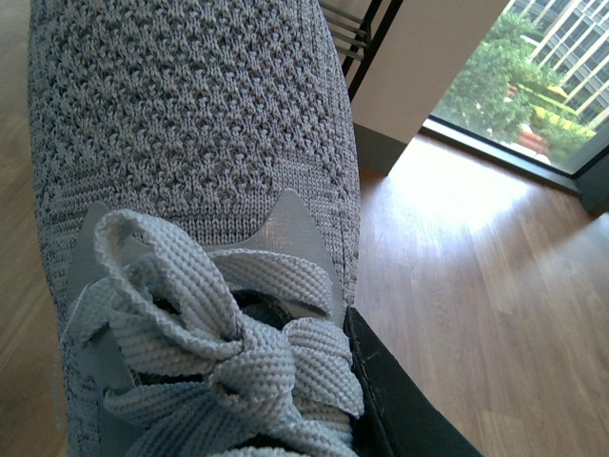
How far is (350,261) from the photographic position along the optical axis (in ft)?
0.313

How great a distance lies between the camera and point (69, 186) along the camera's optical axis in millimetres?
86

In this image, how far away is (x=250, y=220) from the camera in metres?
0.082

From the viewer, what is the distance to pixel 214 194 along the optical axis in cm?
8.2

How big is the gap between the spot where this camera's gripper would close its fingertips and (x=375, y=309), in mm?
644

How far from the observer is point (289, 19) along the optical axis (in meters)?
0.098

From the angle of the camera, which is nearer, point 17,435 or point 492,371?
point 17,435

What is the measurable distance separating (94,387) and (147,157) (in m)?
0.048

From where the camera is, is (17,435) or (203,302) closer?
(203,302)

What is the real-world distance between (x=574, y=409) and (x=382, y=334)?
442 millimetres

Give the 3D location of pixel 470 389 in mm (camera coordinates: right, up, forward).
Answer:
(305, -288, 691)

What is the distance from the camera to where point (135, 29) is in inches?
3.38

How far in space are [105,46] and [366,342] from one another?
0.289ft

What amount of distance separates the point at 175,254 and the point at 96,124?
45 millimetres

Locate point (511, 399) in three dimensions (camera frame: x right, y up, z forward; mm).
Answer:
(392, -316, 713)

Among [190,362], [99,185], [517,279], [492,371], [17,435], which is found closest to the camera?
[190,362]

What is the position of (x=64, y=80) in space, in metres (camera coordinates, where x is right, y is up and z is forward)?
(-0.057, 0.036, 0.088)

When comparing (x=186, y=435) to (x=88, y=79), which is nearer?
(x=186, y=435)

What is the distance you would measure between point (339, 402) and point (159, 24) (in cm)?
8.9

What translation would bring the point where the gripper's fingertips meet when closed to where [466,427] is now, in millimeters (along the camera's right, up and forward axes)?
(268, -308, 540)

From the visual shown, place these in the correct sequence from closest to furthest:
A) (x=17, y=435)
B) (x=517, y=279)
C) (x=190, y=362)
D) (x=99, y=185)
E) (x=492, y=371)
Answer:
(x=190, y=362)
(x=99, y=185)
(x=17, y=435)
(x=492, y=371)
(x=517, y=279)

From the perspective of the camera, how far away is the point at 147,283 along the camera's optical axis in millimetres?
64

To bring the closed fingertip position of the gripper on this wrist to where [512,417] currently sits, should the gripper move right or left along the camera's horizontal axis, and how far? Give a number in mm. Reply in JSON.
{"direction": "right", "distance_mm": 373}

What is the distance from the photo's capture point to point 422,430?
0.197 ft

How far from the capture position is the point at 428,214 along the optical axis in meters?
0.999

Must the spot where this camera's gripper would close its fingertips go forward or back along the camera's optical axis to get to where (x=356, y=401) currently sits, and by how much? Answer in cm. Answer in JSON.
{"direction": "back", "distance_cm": 3.3}

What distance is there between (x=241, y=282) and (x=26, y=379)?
0.559m
